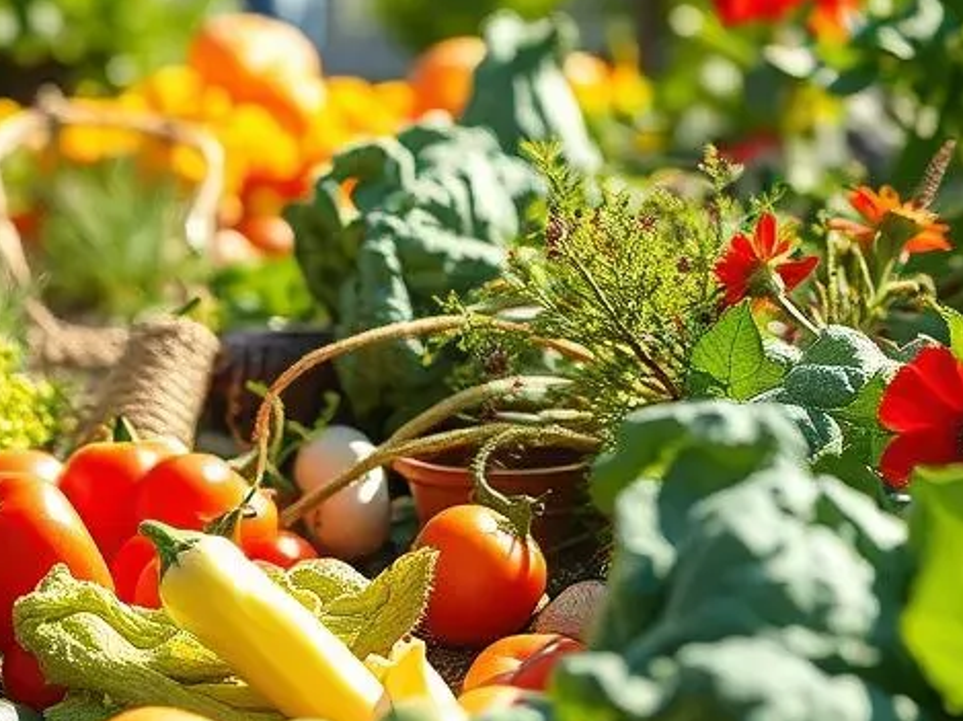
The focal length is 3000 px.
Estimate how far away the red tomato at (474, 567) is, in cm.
205.3
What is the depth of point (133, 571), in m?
2.033
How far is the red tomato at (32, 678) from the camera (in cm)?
196.0
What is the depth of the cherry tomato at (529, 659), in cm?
178.3
